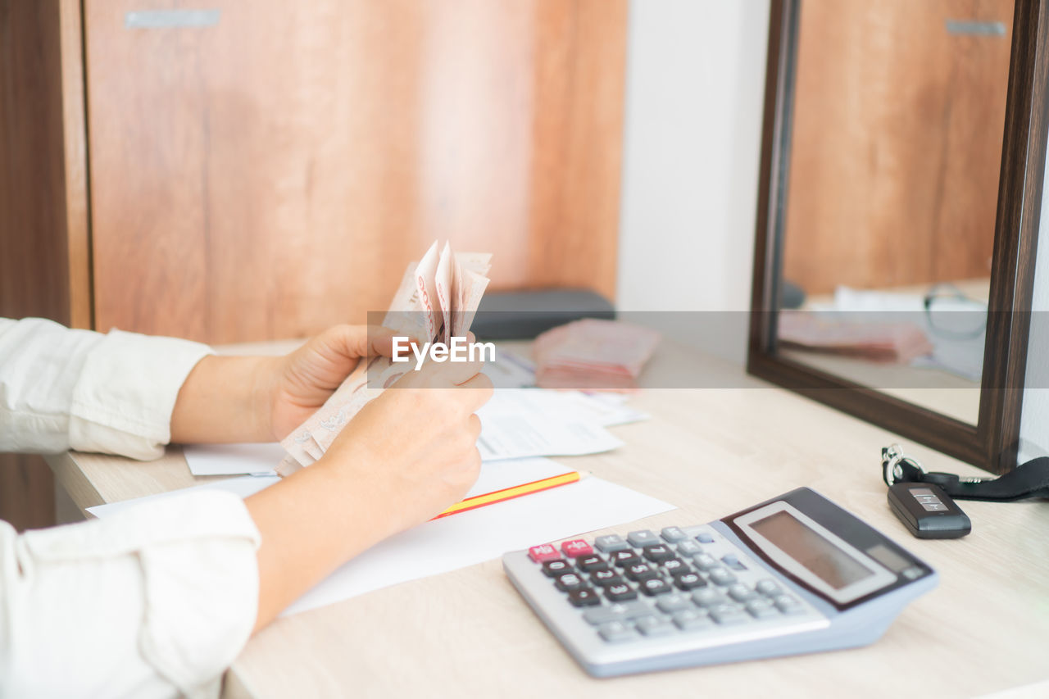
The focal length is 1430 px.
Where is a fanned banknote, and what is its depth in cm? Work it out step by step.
Location: (413, 316)
Endpoints: (281, 474), (479, 253)
Apparent size = sqrt((479 - 281)^2 + (474 - 253)^2) = 297 px
True size ≈ 14.4 cm
Distance = focal length * true size / apparent size = 1430 * 14.4 / 297 = 69.3 cm
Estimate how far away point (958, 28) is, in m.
0.772
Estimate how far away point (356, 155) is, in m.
1.009
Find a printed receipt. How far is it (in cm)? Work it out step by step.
Location: (538, 428)
Endpoints: (480, 421), (622, 442)
Apparent size = sqrt((622 - 480)^2 + (442 - 421)^2) = 144 px
True size ≈ 8.0 cm
Distance = focal length * true size / apparent size = 1430 * 8.0 / 144 = 79.4 cm
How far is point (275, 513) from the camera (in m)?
0.593
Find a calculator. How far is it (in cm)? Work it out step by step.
Location: (719, 589)
Endpoints: (528, 601), (931, 570)
Apparent size = sqrt((931 - 528)^2 + (601 - 570)^2) = 404 px
True size ≈ 16.2 cm
Distance = focal length * true size / apparent size = 1430 * 16.2 / 404 = 57.3 cm
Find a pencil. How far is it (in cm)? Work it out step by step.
Location: (510, 493)
Endpoints: (433, 518), (580, 474)
Apparent size = sqrt((580 - 433)^2 + (518 - 474)^2) = 153 px
True size ≈ 7.4 cm
Distance = focal length * true size / apparent size = 1430 * 7.4 / 153 = 69.2 cm
